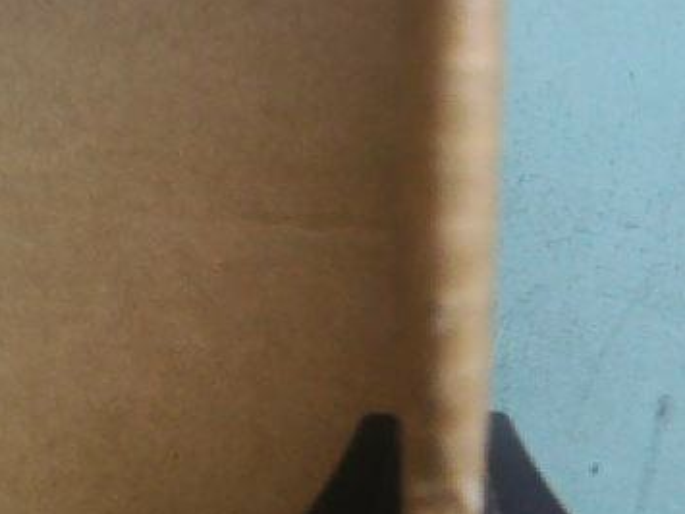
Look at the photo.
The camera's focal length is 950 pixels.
Input: the depth at the spot at 630,375 in mm? Digits only.
Output: 385
Input: Under 200 mm from the camera, the spot at 566,227?
Output: no
Input: Estimate the distance between the camera and the spot at 610,437. Answer in mm. Digits only.
Output: 379
Input: What's the depth of the spot at 684,304 in this frame in mm? Digits only.
Output: 390
